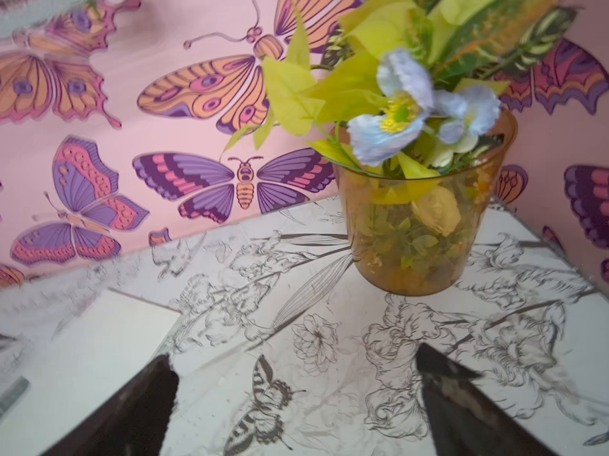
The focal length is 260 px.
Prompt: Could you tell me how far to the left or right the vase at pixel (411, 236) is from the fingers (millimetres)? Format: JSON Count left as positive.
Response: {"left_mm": -114}

